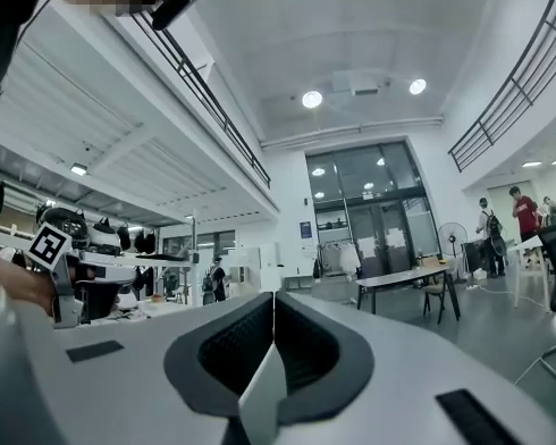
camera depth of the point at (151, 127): 1294mm
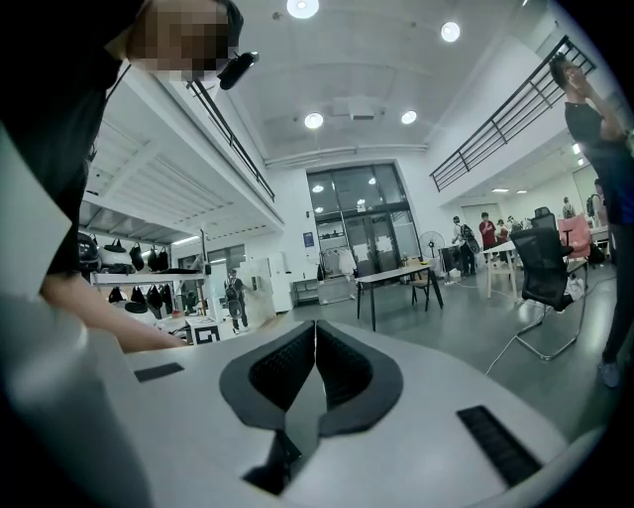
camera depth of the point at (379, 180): 5077mm
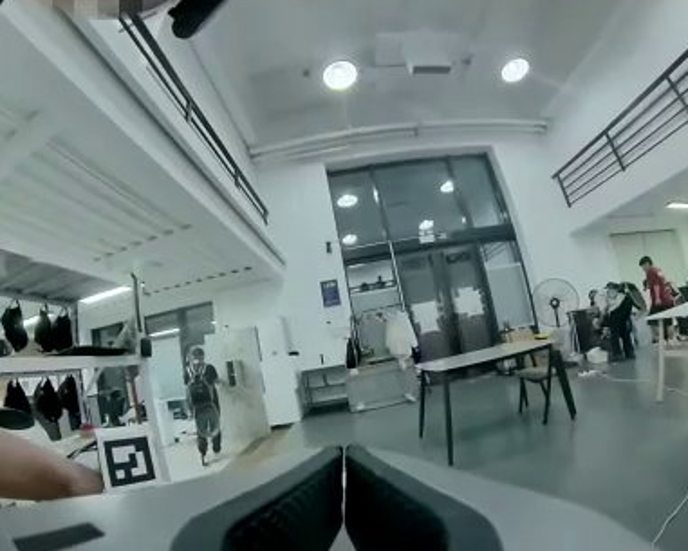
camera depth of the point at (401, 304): 4640mm
